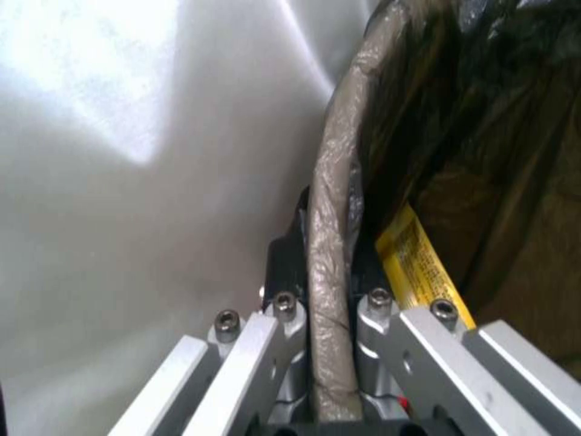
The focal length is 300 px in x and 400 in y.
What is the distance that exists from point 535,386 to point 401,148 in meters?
0.123

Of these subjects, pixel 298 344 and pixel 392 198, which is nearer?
pixel 298 344

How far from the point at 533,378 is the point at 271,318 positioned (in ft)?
0.218

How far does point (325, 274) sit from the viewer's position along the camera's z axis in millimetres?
101

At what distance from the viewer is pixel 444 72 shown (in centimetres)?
15.7

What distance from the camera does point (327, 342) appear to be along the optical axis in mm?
95

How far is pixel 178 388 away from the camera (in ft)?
0.240

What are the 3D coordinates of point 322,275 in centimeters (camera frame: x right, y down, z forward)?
(1.2, 1.4, 10.1)

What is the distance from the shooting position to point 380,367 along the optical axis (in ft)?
0.312

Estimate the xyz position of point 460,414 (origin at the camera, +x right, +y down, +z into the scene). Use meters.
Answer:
(0.038, 0.032, 0.062)

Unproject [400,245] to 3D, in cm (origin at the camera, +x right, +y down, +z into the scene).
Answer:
(8.1, 1.4, 20.7)

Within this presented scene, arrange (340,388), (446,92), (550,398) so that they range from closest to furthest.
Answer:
(550,398) < (340,388) < (446,92)

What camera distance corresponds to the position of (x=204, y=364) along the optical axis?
8.3 cm

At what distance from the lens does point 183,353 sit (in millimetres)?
83

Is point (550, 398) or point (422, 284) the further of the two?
point (422, 284)

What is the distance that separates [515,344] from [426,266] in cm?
12.3

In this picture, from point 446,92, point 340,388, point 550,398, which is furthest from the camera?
point 446,92

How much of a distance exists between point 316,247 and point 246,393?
4.7 cm

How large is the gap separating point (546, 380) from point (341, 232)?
0.203ft

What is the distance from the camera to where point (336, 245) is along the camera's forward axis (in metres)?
0.104

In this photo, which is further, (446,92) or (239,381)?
(446,92)

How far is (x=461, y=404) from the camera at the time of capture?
0.062m
